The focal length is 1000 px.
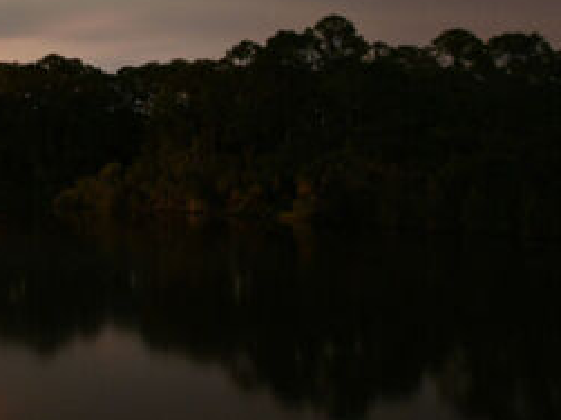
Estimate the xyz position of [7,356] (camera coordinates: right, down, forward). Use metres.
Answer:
(-5.20, 2.78, 18.95)

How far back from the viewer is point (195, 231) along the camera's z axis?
58858 mm

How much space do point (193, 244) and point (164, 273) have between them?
44.8 feet

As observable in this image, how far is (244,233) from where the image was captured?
57.5 m

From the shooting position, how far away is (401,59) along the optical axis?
78.3 m

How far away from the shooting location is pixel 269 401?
53.6ft

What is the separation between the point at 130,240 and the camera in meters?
50.9

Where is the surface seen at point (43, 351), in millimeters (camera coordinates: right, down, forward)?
(-4682, 2788, 19653)

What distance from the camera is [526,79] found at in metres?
66.8

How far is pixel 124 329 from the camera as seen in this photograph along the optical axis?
22828mm

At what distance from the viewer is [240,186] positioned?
76267 millimetres

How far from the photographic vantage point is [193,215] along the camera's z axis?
77773 mm

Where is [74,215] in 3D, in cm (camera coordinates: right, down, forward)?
(-1543, 43, 7407)

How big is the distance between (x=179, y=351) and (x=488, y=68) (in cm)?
5742

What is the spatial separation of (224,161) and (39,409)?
64124 millimetres
